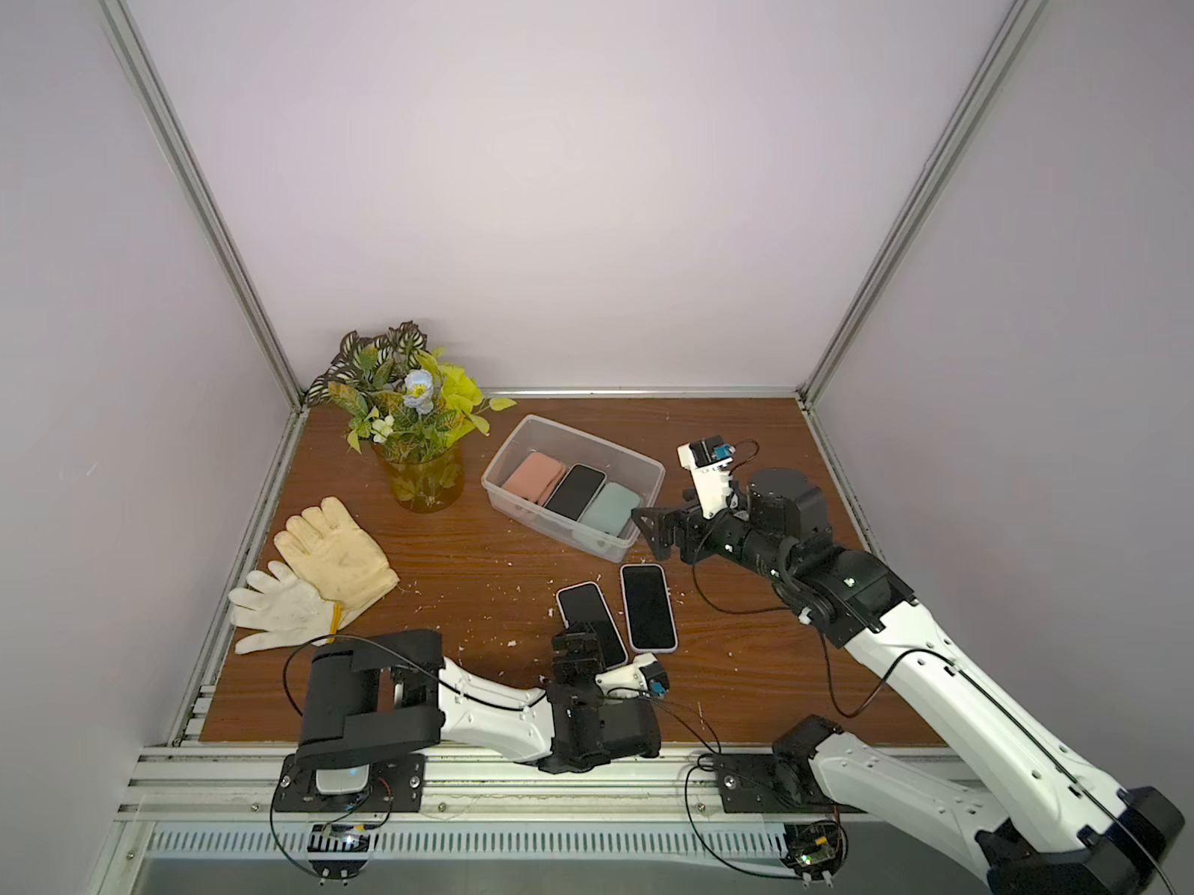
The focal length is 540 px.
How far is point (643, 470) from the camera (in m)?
0.995
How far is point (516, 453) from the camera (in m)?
1.102
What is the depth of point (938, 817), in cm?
49.3
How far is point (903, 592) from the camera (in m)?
0.490
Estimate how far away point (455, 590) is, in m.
0.941
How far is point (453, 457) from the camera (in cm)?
108.8
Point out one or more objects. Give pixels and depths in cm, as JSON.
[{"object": "black phone in box", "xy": [573, 497], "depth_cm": 104.6}, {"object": "pink cased phone", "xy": [536, 479], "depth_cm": 106.6}, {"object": "clear plastic storage box", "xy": [584, 492], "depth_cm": 104.8}, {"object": "white phone black screen", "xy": [646, 591], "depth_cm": 91.8}, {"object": "artificial green leafy plant", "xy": [407, 401], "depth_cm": 87.1}]
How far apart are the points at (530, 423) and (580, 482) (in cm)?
15.2
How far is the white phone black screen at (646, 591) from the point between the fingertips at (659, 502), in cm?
25.6
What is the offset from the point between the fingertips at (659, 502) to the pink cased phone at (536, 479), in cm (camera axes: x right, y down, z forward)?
-15.7, -0.8, 33.6
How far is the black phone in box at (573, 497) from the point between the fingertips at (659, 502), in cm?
32.9
